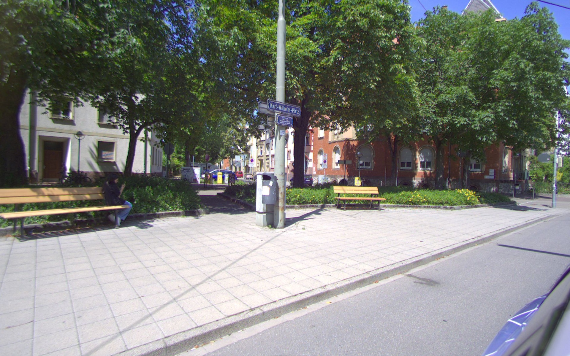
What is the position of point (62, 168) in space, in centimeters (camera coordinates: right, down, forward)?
(-1555, -41, 2099)

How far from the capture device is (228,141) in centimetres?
5367

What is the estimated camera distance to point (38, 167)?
70.4 feet

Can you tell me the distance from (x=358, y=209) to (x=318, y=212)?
1.83m

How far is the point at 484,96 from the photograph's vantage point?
742 inches

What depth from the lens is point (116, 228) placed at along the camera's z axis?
6.16 m

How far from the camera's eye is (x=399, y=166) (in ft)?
106

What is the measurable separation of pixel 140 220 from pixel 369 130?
29.1 m

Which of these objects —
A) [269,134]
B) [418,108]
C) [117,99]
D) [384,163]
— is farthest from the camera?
[269,134]

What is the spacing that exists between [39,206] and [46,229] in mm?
659

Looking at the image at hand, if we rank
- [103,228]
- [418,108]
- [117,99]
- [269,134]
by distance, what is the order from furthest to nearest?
1. [269,134]
2. [418,108]
3. [117,99]
4. [103,228]

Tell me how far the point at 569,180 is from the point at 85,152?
46110mm

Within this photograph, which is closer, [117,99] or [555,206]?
[117,99]

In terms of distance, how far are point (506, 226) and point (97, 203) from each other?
37.6ft

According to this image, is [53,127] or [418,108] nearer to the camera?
[418,108]

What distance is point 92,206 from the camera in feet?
22.0

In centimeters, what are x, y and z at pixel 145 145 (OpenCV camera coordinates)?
(-1205, -246, 2618)

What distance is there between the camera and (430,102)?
1647cm

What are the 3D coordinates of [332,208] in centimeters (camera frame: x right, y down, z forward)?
(191, 121, 1105)

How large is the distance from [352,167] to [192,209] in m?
26.1

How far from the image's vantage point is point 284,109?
273 inches

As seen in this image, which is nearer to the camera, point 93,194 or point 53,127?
point 93,194

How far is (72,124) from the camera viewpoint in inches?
898
